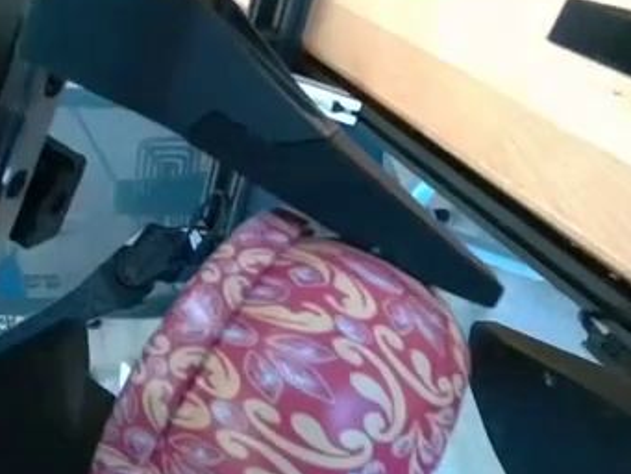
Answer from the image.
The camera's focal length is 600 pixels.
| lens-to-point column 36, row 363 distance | 80 millimeters |
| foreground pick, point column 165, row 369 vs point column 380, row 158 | Point column 165, row 369 |
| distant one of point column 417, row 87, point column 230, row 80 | Point column 417, row 87 |
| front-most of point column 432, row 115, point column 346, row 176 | Point column 346, row 176 |
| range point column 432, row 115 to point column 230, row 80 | 369 millimeters |
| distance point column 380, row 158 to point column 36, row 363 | 417 millimeters |
